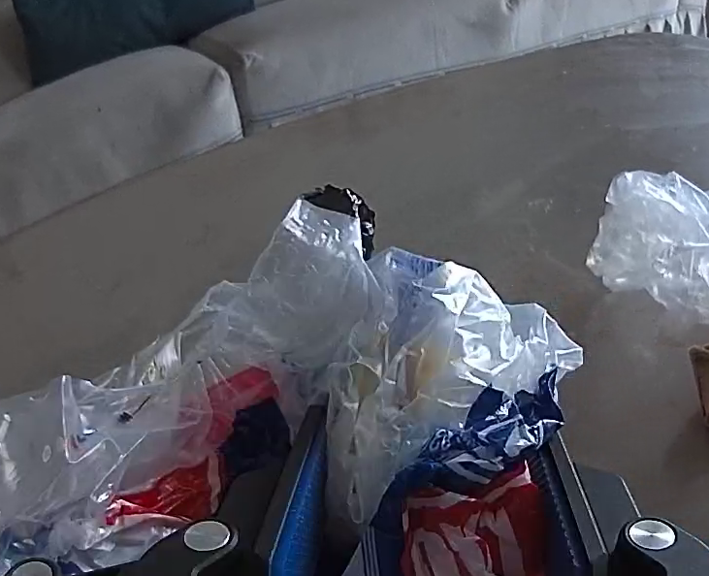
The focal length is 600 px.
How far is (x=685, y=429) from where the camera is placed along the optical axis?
9.15 inches

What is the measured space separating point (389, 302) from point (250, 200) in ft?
1.33

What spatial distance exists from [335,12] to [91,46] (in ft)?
2.08

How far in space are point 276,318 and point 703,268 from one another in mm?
237

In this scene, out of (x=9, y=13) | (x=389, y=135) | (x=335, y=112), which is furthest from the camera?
(x=9, y=13)

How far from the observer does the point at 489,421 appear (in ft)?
0.32

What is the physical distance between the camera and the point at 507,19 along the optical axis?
1349mm

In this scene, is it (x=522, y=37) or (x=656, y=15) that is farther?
(x=656, y=15)

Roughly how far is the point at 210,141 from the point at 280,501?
3.815 feet

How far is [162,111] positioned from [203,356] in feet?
3.65

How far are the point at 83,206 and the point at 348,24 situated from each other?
870 millimetres

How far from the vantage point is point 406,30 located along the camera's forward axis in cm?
127.0

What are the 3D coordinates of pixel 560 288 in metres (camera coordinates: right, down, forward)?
(0.118, 0.000, 0.330)

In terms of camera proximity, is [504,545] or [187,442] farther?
[187,442]

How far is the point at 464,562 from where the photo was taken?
0.09 metres

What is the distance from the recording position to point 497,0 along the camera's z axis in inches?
52.61

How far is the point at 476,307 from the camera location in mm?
114

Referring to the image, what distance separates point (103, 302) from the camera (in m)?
0.42

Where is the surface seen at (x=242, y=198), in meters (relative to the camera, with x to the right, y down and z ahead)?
(-0.097, -0.077, 0.508)

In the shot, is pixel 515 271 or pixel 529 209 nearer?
pixel 515 271

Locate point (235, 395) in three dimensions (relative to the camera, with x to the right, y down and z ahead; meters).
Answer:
(-0.024, 0.021, 0.114)

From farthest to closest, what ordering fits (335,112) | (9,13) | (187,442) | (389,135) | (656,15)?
(656,15)
(9,13)
(335,112)
(389,135)
(187,442)

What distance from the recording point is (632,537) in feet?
0.23
